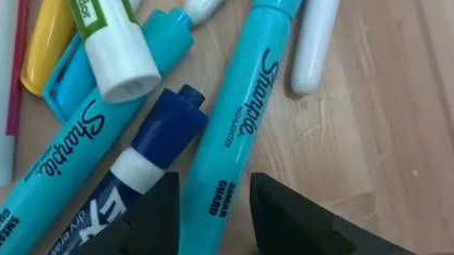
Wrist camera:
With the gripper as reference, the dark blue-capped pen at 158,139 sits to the left.
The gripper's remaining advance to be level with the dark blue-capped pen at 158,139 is 1.0 centimetres.
